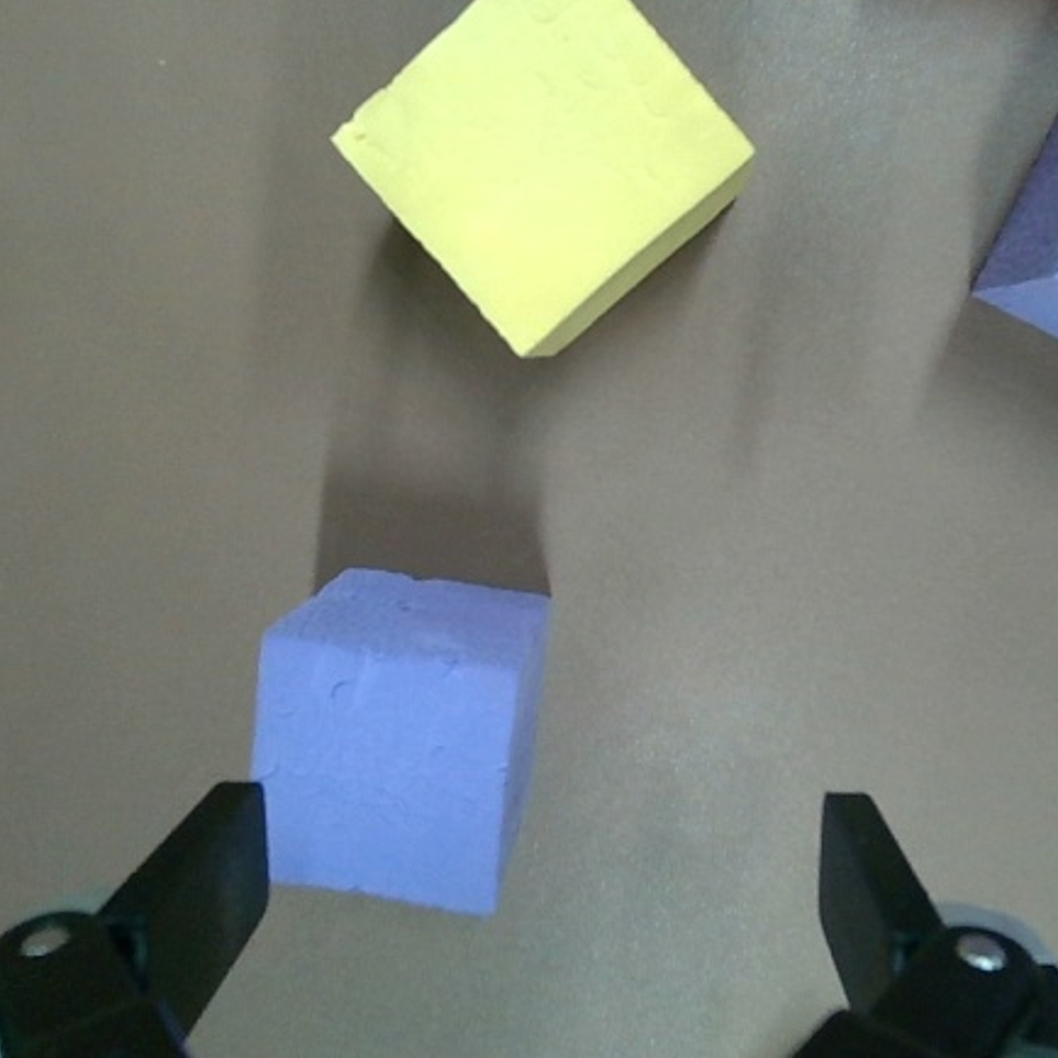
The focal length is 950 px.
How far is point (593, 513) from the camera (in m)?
0.258
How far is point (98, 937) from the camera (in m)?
0.107
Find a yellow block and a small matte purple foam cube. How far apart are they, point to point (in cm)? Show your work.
Yellow block: at (552, 149), depth: about 18.8 cm
Small matte purple foam cube: at (398, 693), depth: about 20.7 cm
Offset across the image: about 11.8 cm
Depth offset = 20.7 - 18.8 = 1.9 cm
Total distance = sqrt(offset across the image^2 + depth offset^2) = sqrt(11.8^2 + 1.9^2) = 12.0 cm
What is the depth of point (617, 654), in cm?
26.3
